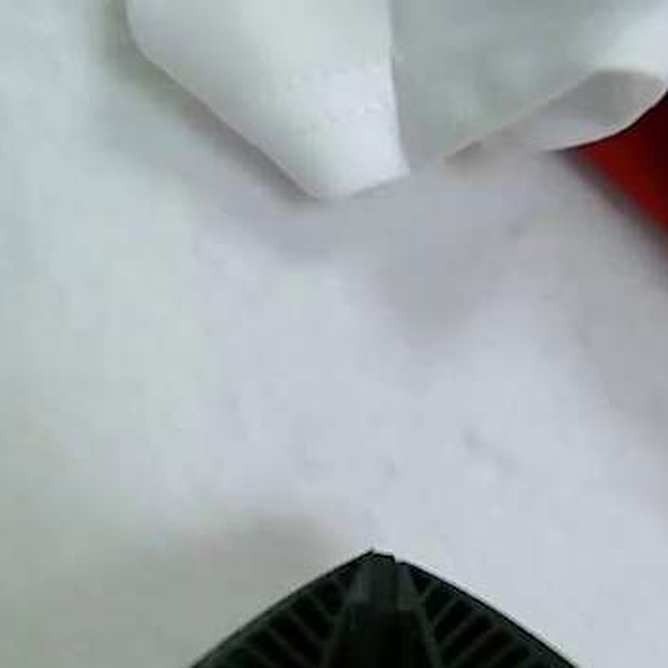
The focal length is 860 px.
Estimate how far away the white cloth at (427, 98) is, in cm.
14.8
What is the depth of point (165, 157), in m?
0.152
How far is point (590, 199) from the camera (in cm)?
15.0
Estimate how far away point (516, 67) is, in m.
0.141
